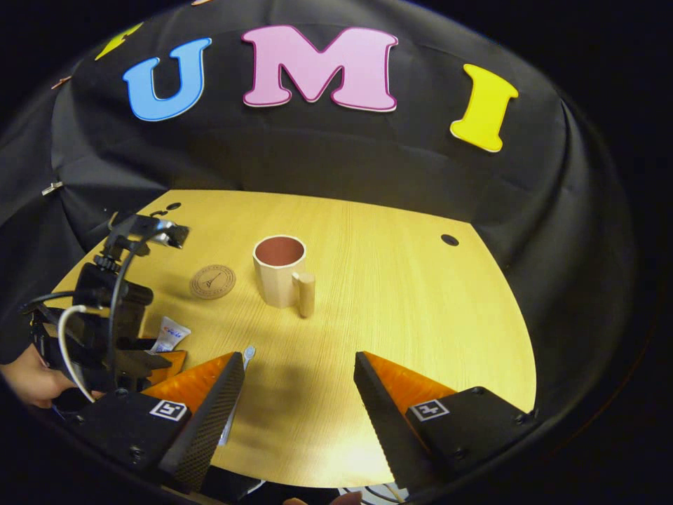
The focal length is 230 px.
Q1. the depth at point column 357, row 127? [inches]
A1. Roughly 18.1 in

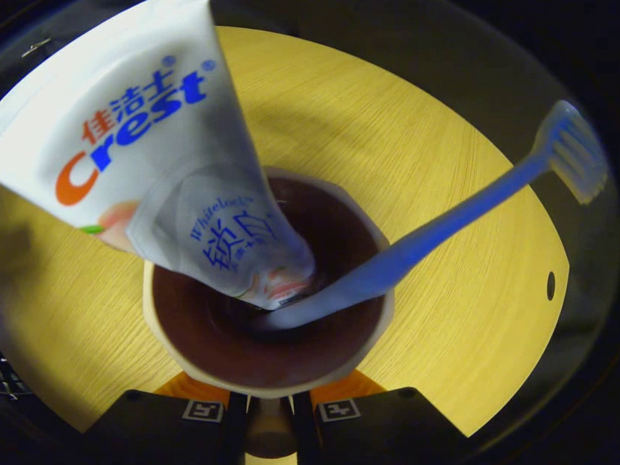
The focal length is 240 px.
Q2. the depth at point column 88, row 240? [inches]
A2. Roughly 5.0 in

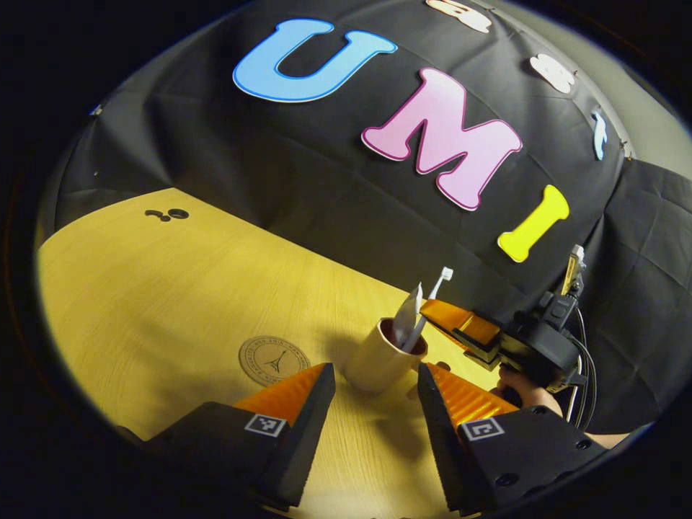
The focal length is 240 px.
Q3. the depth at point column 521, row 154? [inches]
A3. Roughly 17.0 in

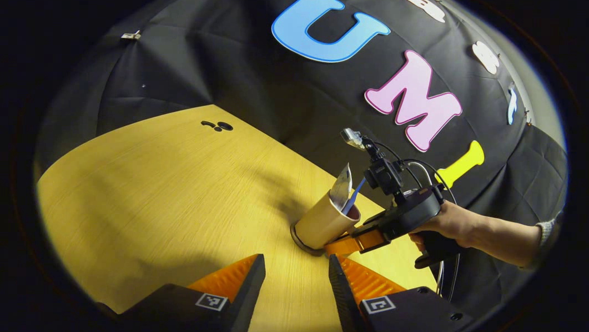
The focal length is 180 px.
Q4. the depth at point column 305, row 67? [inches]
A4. Roughly 18.4 in

